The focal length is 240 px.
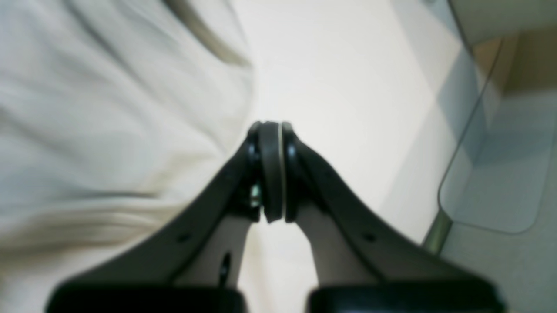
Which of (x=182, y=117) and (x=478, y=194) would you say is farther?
(x=478, y=194)

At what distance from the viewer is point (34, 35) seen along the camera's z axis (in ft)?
0.484

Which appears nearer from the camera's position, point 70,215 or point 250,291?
point 70,215

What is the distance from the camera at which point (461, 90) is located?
409 millimetres

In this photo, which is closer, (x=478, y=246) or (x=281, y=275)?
(x=281, y=275)

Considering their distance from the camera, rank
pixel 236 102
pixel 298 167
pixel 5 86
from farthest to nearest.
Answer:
pixel 236 102 > pixel 5 86 > pixel 298 167

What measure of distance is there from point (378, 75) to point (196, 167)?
252 mm

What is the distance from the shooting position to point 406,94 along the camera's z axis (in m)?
0.337

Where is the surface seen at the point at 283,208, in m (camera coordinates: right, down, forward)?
(0.002, 0.022, 0.100)

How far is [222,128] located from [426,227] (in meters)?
0.351

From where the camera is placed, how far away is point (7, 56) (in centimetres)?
14.2

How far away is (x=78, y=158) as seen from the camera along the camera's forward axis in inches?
6.41

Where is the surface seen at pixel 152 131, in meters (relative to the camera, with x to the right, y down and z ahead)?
(-0.098, -0.020, 0.184)

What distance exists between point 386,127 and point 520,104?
13.17 inches

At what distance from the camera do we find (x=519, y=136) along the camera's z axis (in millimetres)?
402

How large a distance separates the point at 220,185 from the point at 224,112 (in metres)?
0.143

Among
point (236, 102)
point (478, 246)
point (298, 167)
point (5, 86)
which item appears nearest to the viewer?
point (298, 167)

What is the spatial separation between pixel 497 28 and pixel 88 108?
0.561m

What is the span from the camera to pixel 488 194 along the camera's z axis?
38.1 centimetres

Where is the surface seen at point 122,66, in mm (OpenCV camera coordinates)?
(-114, -65, 172)

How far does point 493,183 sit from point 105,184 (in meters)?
0.522

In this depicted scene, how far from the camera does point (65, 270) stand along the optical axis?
0.161 metres

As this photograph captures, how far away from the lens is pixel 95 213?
16.8 centimetres
